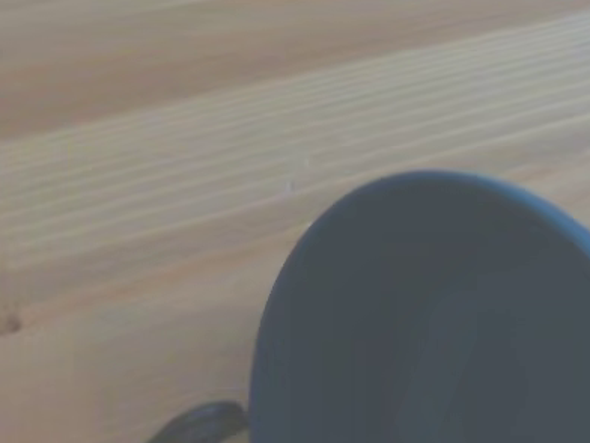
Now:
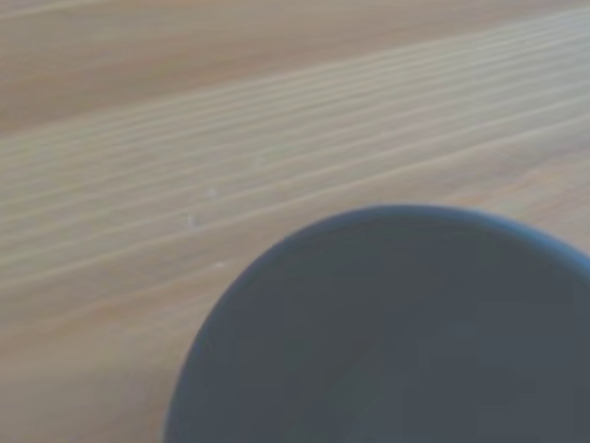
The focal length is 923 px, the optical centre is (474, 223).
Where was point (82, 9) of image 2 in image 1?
[204, 4]
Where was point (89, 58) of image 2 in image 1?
[209, 45]
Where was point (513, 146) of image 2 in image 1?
[576, 127]
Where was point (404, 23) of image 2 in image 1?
[481, 14]
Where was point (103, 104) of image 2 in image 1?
[219, 85]
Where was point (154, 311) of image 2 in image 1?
[255, 260]
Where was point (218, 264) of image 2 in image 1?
[309, 223]
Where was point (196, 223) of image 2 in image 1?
[292, 188]
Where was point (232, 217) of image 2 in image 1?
[322, 184]
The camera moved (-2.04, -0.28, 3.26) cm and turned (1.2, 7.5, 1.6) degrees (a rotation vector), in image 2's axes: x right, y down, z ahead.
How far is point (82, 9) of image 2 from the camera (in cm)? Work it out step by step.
Same point in image 1: (204, 4)
Lens distortion: small
Without the rotation = (204, 4) rotated by (-1.2, -7.5, -1.6) degrees = (62, 24)
Parallax in x = 62 - 82 = -20 px
Pixels from centre = 62 - 474 = -412 px
Depth = (focal length * move right - pixels from centre * move ahead) / parallax = (923 * (-2.04) - (-412) * 3.26) / (-20) = (-1882.92 - (-1343.12)) / (-20) = -539.8 / (-20) = 27.0 cm
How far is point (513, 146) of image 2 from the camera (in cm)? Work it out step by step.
Same point in image 1: (576, 127)
Lens distortion: small
Without the rotation = (576, 127) rotated by (-1.2, -7.5, -1.6) degrees = (452, 146)
Parallax in x = 452 - 513 = -61 px
Pixels from centre = 452 - 474 = -22 px
Depth = (focal length * move right - pixels from centre * move ahead) / parallax = (923 * (-2.04) - (-22) * 3.26) / (-61) = (-1882.92 - (-71.72)) / (-61) = -1811.2 / (-61) = 29.7 cm
